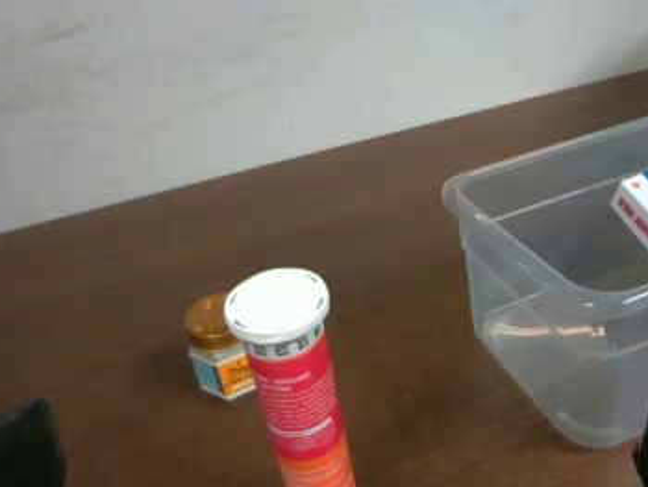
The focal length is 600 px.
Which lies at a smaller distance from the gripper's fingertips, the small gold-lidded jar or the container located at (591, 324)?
the container
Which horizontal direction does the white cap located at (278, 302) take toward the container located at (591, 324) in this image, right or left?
right
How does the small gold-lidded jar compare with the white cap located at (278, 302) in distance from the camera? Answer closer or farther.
farther
